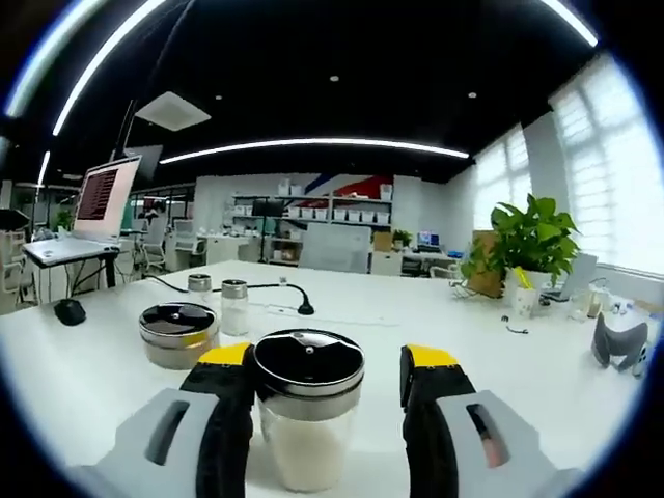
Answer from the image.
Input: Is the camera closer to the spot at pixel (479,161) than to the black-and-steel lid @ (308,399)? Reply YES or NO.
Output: NO.
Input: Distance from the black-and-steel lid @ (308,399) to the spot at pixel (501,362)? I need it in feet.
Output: 1.2 feet.
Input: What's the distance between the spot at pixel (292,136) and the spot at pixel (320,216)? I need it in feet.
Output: 6.8 feet.
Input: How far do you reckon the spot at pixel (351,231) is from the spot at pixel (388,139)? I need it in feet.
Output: 8.8 feet.
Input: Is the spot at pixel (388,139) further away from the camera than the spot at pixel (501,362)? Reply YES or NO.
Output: YES.
